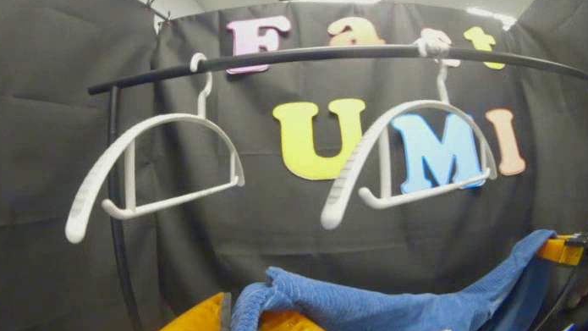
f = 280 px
Q: what depth is the spot at column 302, row 74 at
[a] 321 mm
[b] 579 mm
[c] 178 mm
[d] 1043 mm
A: d
Q: i need the depth for the spot at column 419, row 73
[a] 291 mm
[b] 537 mm
[c] 992 mm
A: c
Q: Figure out whether the spot at column 294, row 165 or the spot at column 307, row 1 is nearer the camera.
[a] the spot at column 307, row 1
[b] the spot at column 294, row 165
A: b
Q: Where along the depth axis is the spot at column 310, row 99, counting from the camera?
[a] 1015 mm
[b] 685 mm
[c] 463 mm
A: a
